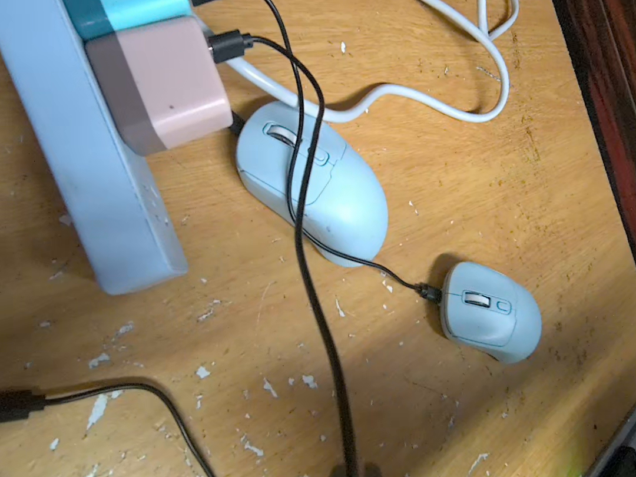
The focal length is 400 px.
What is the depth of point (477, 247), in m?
0.336
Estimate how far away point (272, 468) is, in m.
0.212
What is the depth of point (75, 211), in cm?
14.6
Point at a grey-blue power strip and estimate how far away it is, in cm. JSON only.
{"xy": [55, 101], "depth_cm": 14.5}
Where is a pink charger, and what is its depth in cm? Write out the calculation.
Pixel: (166, 83)
Edge pixels: (107, 103), (213, 62)
Apparent size = √((213 − 107)² + (103 − 62)²) = 114 px
Actual size ≈ 4.4 cm
Distance from the camera = focal length × actual size ÷ apparent size = 400 × 4.4 ÷ 114 = 15.4 cm
